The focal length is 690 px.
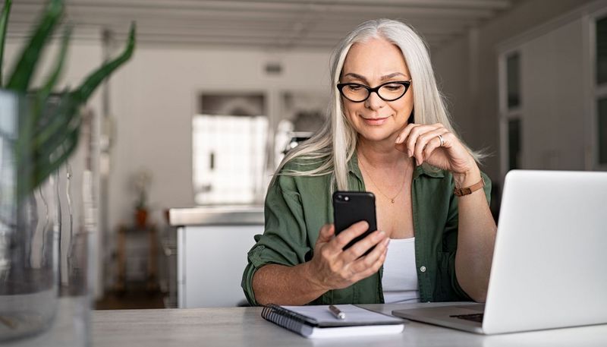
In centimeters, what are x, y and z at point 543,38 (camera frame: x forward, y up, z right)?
(561, 109, 194)

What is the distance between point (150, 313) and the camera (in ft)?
4.56

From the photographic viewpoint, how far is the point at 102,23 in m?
7.84

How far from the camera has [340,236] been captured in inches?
46.6

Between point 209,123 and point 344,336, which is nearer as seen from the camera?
point 344,336

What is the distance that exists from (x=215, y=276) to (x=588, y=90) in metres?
3.38

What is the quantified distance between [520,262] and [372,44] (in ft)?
2.77

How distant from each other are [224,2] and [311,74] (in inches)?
108

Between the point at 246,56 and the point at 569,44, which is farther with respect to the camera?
the point at 246,56

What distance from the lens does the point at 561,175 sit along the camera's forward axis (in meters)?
1.11

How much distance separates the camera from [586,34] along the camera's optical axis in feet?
16.4

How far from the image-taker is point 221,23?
7863 millimetres

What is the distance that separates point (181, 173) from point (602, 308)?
27.1ft

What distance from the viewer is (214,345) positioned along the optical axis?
108cm

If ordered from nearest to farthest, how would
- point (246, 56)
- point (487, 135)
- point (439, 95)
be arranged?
point (439, 95) < point (487, 135) < point (246, 56)

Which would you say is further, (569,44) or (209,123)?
(209,123)

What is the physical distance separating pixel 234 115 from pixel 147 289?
8.33 feet

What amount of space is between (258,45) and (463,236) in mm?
7810

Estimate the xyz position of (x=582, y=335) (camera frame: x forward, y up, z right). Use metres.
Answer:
(1.17, -0.27, 0.47)

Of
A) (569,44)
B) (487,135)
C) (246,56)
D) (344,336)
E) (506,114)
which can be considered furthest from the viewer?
(246,56)

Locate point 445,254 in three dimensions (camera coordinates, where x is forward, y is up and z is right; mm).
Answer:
(1796, -210, 369)

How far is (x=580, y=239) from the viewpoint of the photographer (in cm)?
116

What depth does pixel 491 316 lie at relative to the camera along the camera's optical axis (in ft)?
3.67
